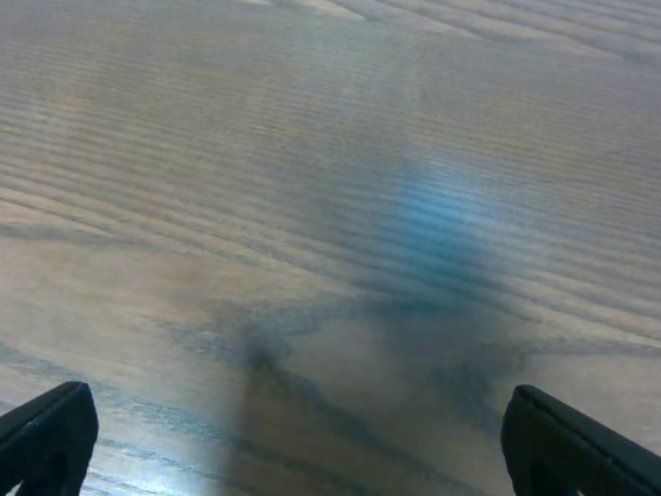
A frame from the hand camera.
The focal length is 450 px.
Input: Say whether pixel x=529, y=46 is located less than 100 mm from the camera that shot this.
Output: no
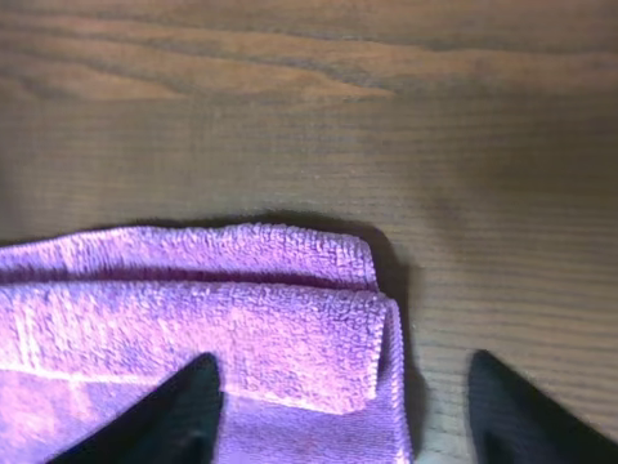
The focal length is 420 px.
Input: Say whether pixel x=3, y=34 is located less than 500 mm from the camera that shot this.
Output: yes
